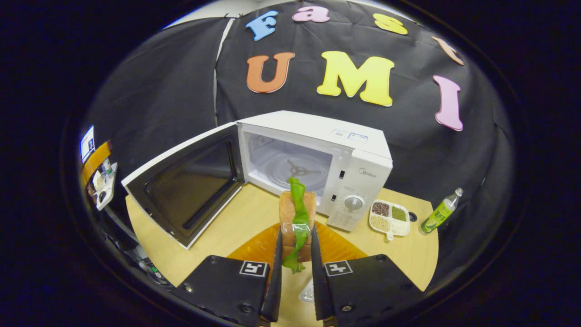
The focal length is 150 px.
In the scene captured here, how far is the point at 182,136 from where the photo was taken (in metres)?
0.741

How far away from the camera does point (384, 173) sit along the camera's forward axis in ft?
0.768

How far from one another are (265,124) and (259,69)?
54.2 cm

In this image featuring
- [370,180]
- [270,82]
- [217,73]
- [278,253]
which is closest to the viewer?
[278,253]

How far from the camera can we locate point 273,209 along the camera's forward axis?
1.427 ft

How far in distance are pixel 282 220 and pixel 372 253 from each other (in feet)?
1.127

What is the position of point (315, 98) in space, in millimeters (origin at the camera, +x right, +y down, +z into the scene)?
(115, -365, 609)

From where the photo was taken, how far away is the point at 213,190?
392 mm

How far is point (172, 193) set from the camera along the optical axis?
238mm

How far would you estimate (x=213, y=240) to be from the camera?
303mm

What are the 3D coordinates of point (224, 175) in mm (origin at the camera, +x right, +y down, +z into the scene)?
(-215, 33, 436)

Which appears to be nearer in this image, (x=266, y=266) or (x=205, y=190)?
(x=266, y=266)

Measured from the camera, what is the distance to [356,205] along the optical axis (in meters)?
0.293

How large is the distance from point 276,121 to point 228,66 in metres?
0.749

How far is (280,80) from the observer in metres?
0.619

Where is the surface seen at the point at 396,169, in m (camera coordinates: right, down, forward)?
(0.518, 0.014, 0.579)

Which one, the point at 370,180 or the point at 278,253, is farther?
the point at 370,180

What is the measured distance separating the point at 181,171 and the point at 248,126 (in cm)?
23.8

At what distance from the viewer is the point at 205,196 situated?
0.356 metres

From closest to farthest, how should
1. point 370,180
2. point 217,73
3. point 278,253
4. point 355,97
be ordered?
point 278,253 < point 370,180 < point 355,97 < point 217,73

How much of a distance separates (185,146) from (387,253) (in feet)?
1.968

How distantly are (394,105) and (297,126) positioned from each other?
475mm
